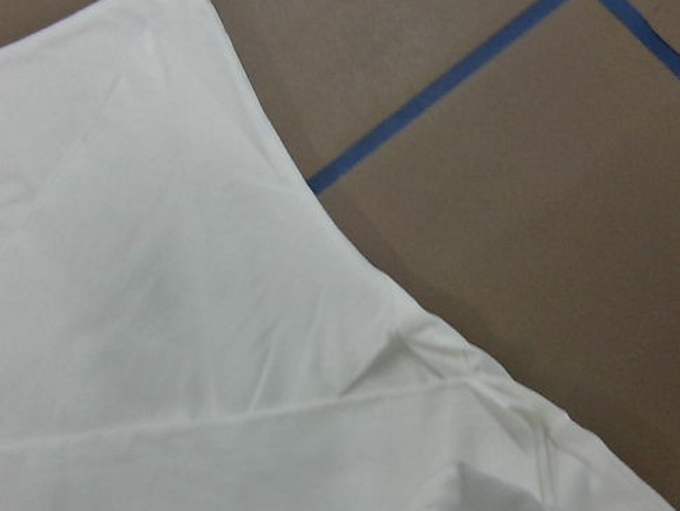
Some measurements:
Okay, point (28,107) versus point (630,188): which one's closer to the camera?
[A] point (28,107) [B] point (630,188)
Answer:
[B] point (630,188)
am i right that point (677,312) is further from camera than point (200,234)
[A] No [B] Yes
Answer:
[A] No
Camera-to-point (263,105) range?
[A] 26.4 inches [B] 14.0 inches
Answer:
[B] 14.0 inches
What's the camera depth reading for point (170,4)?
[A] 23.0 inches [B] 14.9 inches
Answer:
[B] 14.9 inches
